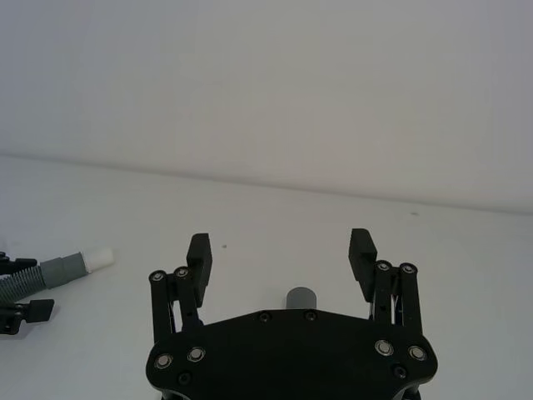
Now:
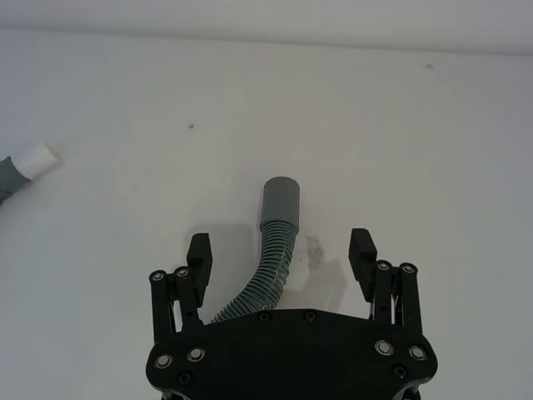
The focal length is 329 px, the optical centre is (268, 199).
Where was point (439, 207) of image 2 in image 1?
[432, 325]
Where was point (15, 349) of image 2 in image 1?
out of view
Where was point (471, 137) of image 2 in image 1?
[454, 270]
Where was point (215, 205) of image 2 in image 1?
[243, 308]
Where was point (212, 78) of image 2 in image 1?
[244, 209]
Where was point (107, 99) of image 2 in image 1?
[160, 217]
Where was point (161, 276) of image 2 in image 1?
on the gripper
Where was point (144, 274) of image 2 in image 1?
hidden
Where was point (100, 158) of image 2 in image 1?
[149, 261]
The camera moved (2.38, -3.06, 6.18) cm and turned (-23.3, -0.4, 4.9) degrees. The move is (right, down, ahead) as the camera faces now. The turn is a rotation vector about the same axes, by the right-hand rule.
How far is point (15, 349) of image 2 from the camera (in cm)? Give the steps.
Match in image 1: out of view, so can't triangulate
Depth by eye: about 20.2 cm
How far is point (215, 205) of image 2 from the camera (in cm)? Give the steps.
Match in image 1: (243, 308)
Lens distortion: small
Corrected for the turn = (243, 308) rotated by (23.3, 0.4, -4.9) degrees = (250, 172)
Disparity in x = 250 - 215 = 35 px
Pixels from centre = 250 - 268 = -18 px
Depth = (focal length * move right - pixels from centre * move ahead) / disparity = (329 * 2.38 - (-18) * 6.18) / 35 = (783.02 - (-111.24)) / 35 = 894.26 / 35 = 25.6 cm
